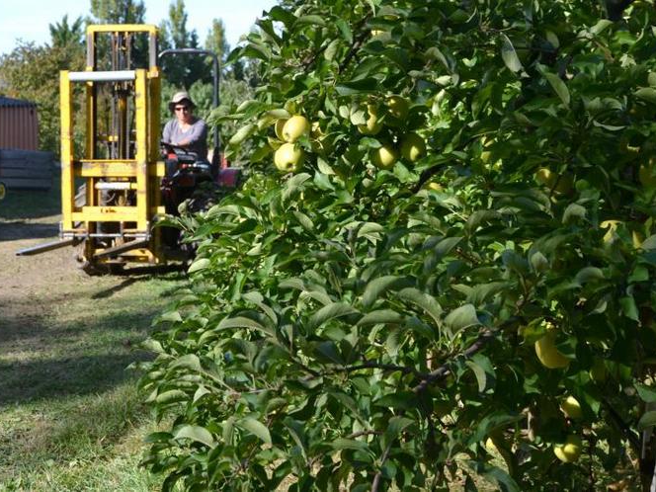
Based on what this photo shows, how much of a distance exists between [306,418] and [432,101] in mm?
892

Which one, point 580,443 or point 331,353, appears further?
point 580,443

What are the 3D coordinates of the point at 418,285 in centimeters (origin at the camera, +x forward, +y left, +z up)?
(163, -15, -6)

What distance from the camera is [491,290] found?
1.58m

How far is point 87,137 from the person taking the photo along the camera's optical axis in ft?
32.5

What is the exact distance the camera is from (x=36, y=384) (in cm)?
565

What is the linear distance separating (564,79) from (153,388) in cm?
122

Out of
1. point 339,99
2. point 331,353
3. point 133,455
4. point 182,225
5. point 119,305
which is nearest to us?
point 331,353

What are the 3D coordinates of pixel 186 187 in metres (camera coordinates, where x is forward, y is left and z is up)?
(10.39, 1.47, 0.61)

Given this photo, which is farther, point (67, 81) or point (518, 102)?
point (67, 81)

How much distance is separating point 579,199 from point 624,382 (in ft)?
1.14

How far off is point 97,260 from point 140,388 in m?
7.44

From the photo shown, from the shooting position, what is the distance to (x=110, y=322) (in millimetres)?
7511

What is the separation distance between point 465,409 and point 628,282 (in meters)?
0.46

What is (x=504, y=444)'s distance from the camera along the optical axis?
6.79 feet

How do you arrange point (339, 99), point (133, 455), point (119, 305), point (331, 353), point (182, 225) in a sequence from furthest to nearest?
point (119, 305) → point (133, 455) → point (182, 225) → point (339, 99) → point (331, 353)

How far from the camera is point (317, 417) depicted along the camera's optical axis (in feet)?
6.00

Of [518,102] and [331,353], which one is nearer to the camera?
[331,353]

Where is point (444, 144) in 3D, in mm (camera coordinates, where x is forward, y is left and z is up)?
(2110, -246, 214)

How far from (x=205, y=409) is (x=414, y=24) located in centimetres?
87

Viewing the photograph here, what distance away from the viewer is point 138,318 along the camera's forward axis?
7.61 m

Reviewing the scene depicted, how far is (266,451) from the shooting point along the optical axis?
1679 mm

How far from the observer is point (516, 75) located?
6.58 ft
